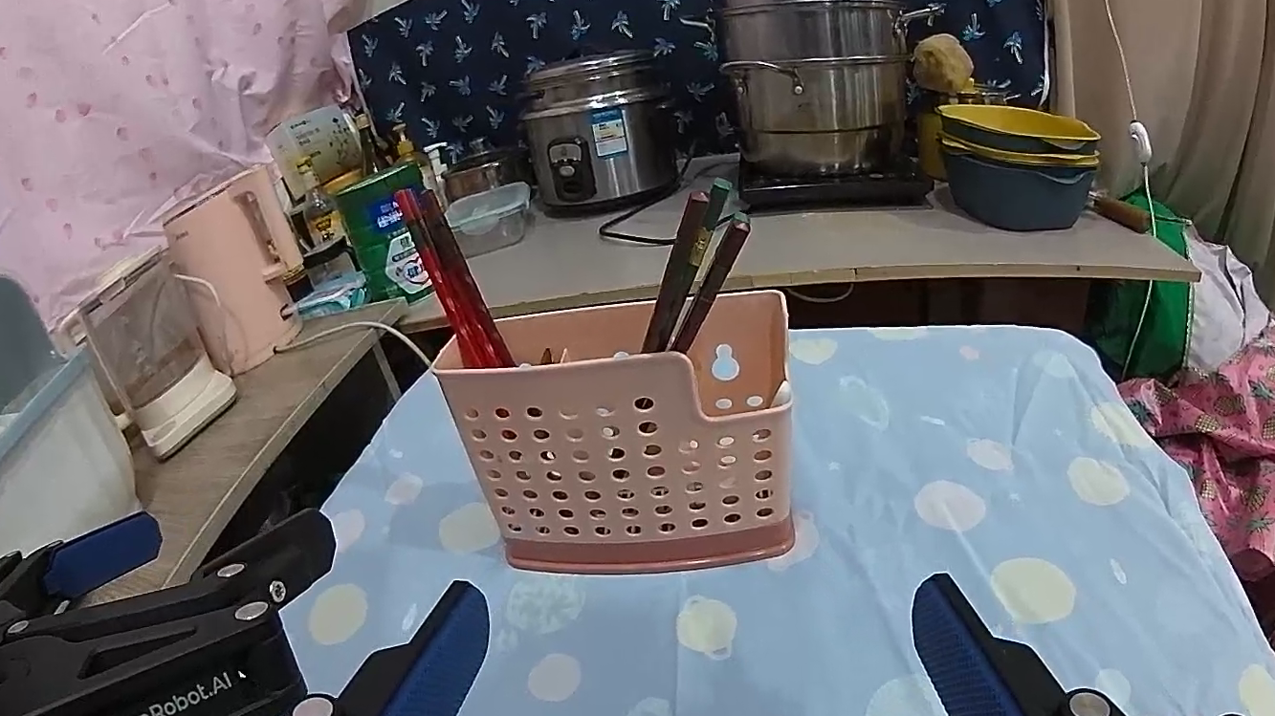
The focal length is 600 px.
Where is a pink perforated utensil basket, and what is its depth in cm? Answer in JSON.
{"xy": [611, 462], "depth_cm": 30.6}
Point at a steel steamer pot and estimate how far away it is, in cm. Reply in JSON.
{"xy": [813, 34], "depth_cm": 64.2}
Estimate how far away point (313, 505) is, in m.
0.66
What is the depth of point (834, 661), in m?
0.29
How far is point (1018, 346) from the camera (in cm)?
50.5
